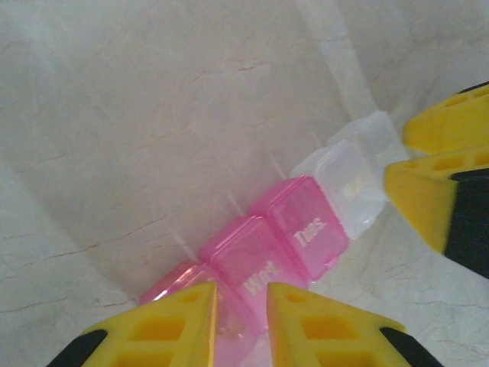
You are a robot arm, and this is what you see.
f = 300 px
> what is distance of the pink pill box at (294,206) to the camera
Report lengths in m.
around 0.122 m
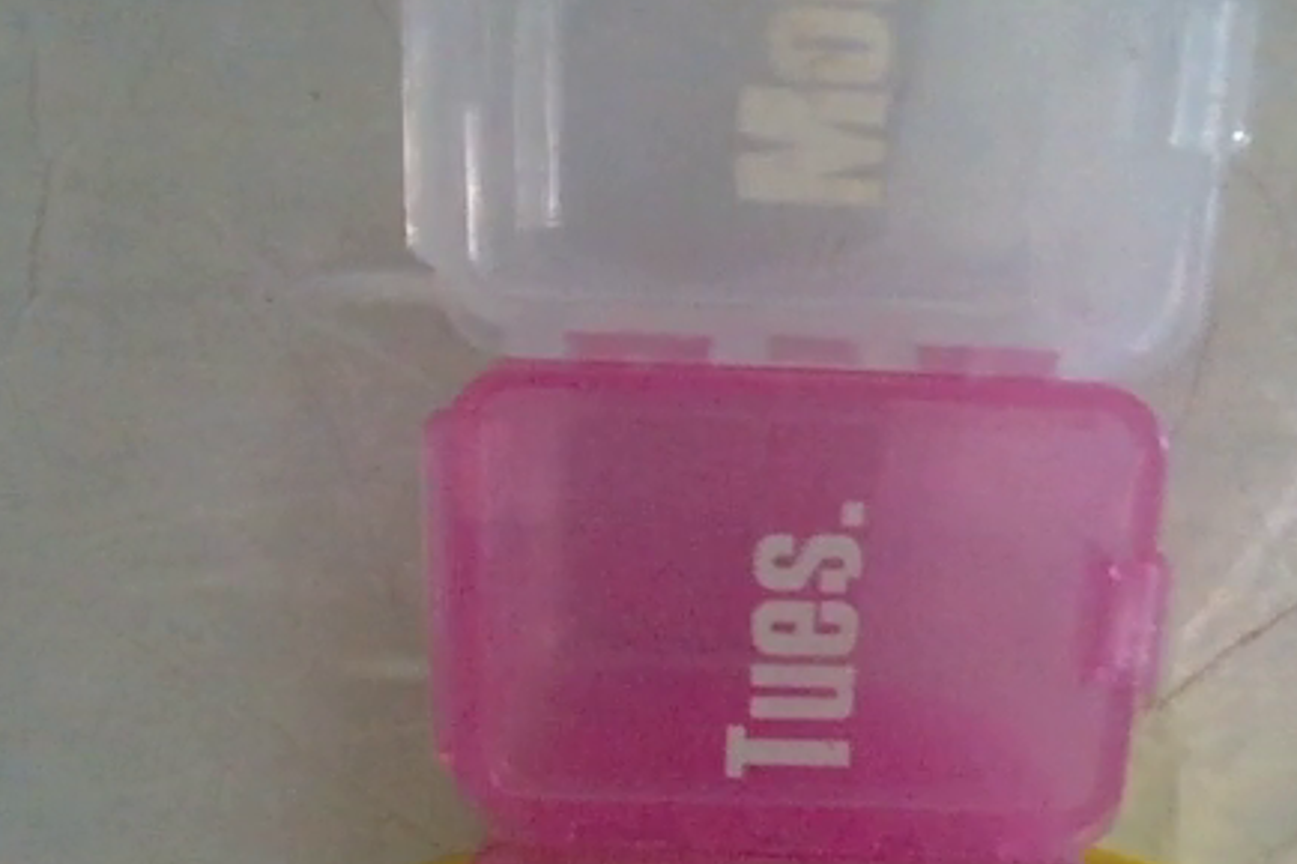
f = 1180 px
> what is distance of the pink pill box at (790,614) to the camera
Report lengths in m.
around 0.063 m
